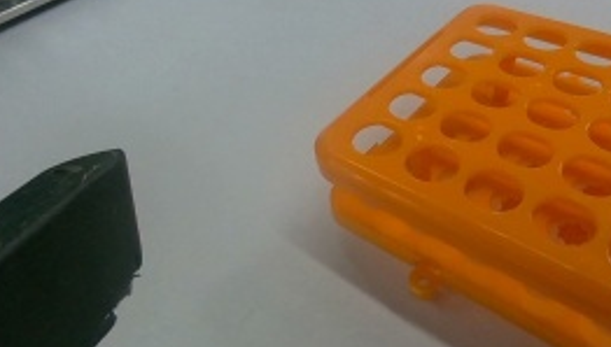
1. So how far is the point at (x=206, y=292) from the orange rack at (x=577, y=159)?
143 mm
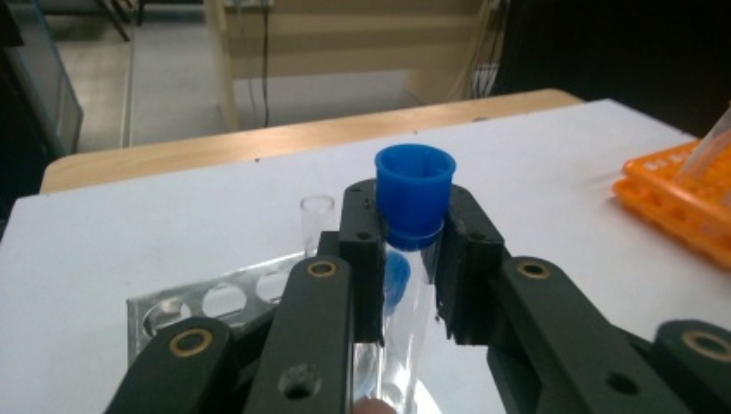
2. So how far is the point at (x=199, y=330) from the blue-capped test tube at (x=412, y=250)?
51 mm
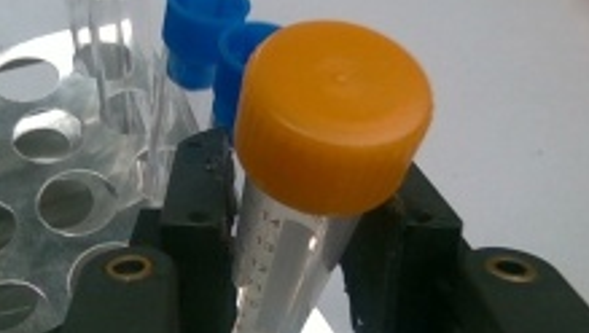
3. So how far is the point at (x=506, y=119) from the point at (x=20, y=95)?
227 mm
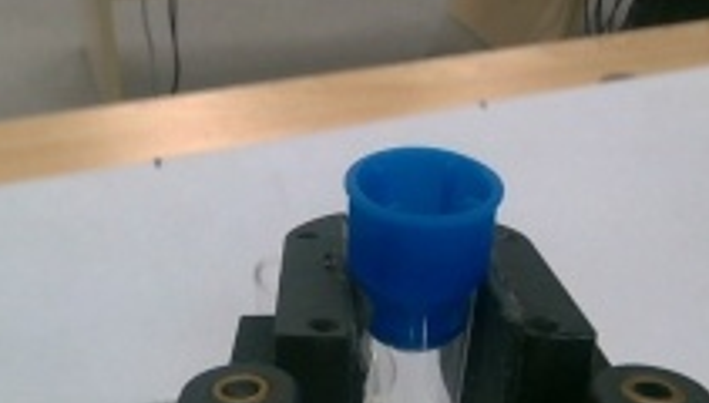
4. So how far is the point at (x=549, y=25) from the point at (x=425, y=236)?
1976 mm
